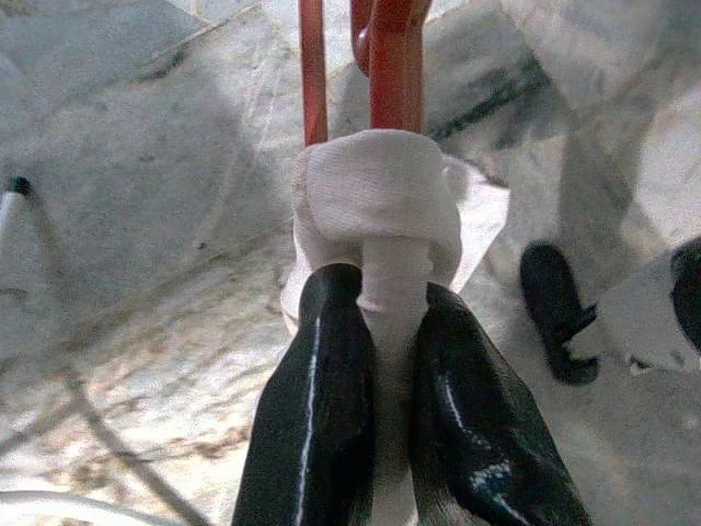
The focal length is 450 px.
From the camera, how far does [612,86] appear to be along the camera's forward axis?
0.614m

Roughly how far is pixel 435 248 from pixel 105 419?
711 mm

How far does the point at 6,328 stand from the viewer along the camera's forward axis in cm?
64.8

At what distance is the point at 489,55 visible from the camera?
623 millimetres

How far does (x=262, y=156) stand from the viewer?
0.636 m

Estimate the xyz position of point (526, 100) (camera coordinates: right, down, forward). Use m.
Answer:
(0.240, -0.228, 0.620)

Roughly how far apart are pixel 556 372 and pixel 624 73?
42.3 cm

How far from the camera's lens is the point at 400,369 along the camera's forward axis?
7.0 centimetres

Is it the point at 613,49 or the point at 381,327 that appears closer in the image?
the point at 381,327

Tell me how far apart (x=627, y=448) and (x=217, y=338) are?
58.8 cm

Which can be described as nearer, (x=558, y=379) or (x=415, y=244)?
(x=415, y=244)

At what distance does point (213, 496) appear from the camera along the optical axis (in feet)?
2.060

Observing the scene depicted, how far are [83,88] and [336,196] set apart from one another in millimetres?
742

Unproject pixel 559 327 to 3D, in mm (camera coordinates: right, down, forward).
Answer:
(263, 83, 571)

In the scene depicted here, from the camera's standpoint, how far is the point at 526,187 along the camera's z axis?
617 mm

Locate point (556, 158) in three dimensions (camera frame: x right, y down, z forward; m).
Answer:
(0.281, -0.145, 0.616)

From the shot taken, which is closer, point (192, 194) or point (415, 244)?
point (415, 244)

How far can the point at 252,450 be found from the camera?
61mm

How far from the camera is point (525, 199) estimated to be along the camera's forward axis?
616 millimetres

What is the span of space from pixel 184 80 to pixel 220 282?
0.300 meters

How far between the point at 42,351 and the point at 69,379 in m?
0.059
